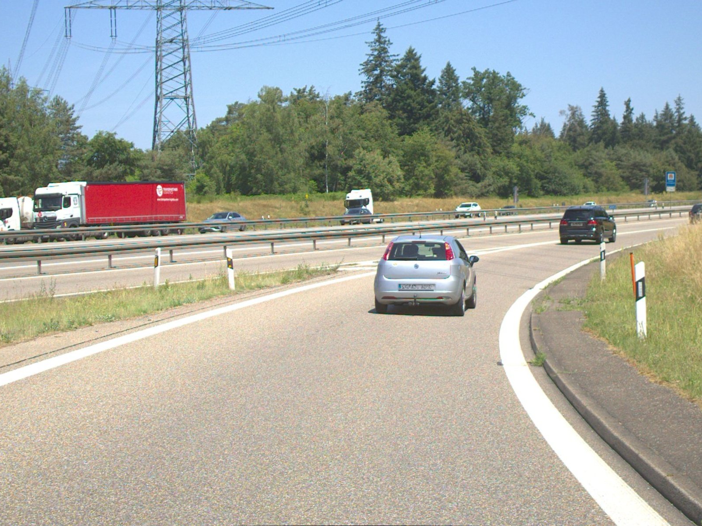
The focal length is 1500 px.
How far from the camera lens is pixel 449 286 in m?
26.5

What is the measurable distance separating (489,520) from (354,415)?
500 cm

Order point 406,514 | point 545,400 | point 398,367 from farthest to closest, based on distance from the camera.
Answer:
point 398,367
point 545,400
point 406,514

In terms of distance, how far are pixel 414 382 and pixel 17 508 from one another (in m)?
8.46

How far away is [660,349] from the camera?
17719 mm

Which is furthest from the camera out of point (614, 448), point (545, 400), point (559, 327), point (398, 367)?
point (559, 327)

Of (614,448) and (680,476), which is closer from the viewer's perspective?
(680,476)

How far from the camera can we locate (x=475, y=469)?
1049 centimetres

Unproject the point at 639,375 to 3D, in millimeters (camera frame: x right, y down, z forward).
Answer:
(3111, 1213, 16265)

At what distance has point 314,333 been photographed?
2347 centimetres

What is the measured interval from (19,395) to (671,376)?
6529 mm

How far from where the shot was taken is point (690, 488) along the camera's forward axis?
9.12 metres

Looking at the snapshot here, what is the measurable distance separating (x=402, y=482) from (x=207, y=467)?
1.37m

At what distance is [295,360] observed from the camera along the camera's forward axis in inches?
745

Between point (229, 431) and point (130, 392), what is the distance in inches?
112

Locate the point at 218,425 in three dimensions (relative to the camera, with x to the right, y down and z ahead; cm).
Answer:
(-110, 134, 1246)

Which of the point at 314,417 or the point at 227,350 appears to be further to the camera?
the point at 227,350

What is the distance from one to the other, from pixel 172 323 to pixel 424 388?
902cm

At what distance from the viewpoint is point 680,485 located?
9.22 meters

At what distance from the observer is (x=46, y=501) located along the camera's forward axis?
8709 millimetres

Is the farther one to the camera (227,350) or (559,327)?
(559,327)

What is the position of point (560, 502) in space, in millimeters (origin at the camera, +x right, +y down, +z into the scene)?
(1278, 1454, 9195)

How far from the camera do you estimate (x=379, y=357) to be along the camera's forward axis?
1940cm
